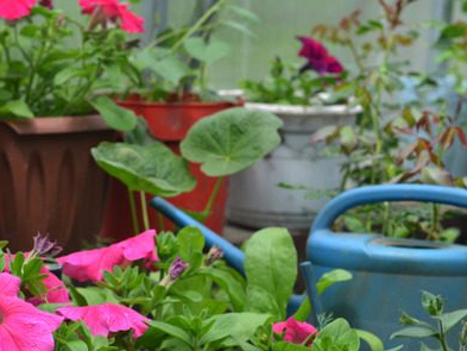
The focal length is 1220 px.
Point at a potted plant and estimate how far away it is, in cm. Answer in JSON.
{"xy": [296, 144], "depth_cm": 193.4}
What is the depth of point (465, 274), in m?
1.317
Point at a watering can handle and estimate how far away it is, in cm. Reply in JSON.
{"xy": [460, 201], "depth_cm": 130.4}
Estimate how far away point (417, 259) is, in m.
1.300
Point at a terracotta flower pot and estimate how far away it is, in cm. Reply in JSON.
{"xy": [33, 177], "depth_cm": 157.1}
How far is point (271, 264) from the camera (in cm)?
140.3
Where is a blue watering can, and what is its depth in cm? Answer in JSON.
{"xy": [393, 267], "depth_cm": 130.8}
